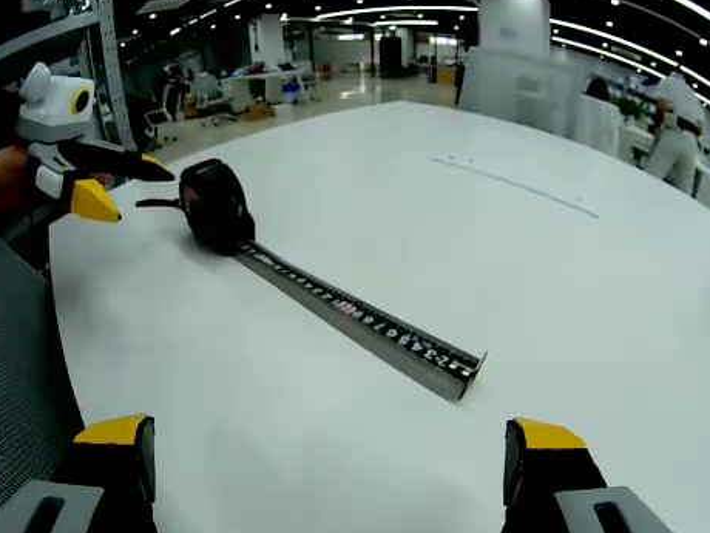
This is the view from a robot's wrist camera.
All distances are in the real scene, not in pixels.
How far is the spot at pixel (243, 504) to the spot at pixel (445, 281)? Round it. Around 22 cm.
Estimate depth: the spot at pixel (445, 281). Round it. Around 26 cm.
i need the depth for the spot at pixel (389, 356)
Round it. Around 21 cm.
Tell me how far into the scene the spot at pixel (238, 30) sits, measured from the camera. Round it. Around 463 cm.
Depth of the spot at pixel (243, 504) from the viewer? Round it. Around 13 cm.
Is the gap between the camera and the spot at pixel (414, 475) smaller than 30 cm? Yep.
